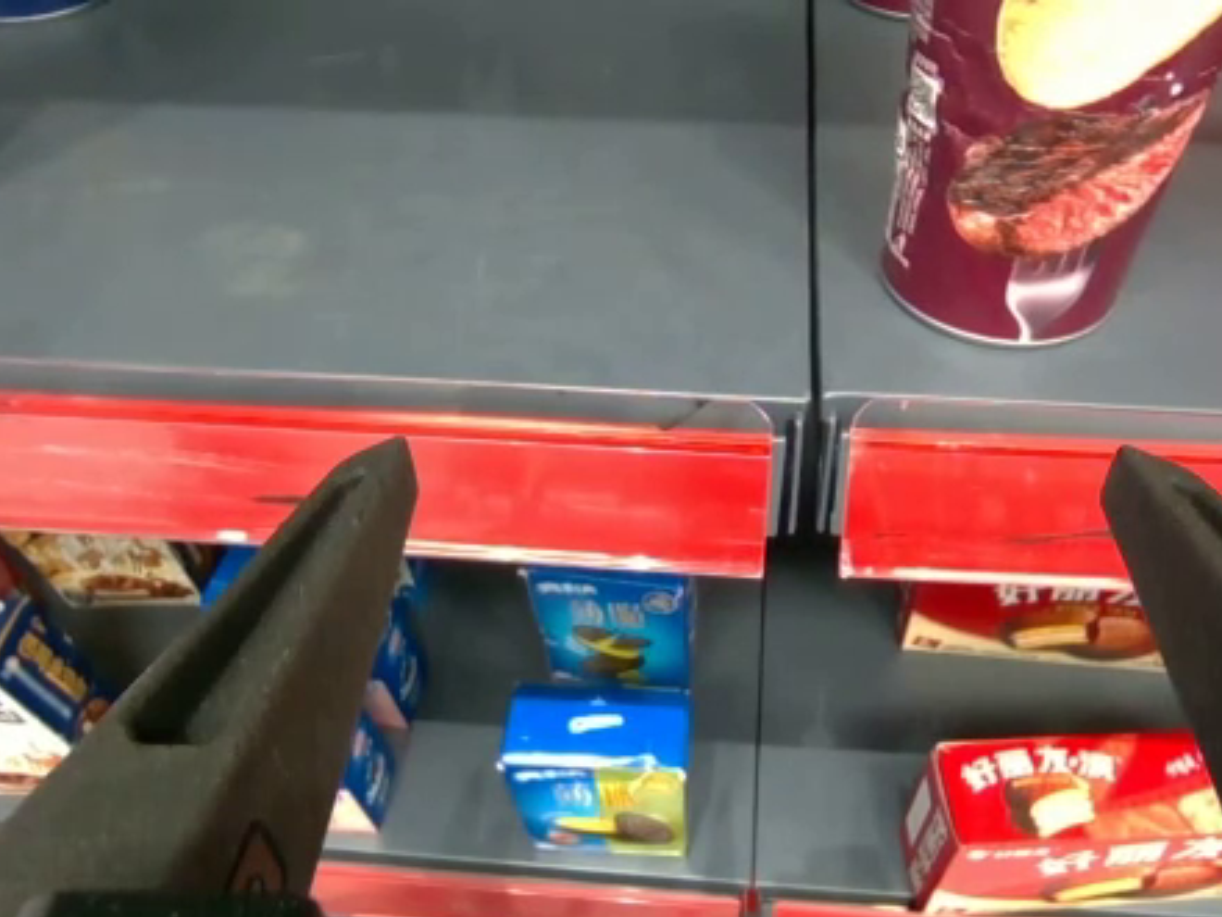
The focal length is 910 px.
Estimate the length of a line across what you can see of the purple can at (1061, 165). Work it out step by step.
Physical size ≈ 6.1 cm
Edges: (898, 148), (1166, 177)
Apparent size = √((1166 - 898)² + (177 - 148)²) = 270 px
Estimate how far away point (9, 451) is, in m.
0.244
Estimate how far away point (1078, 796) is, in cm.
47.1
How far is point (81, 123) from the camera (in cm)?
33.1
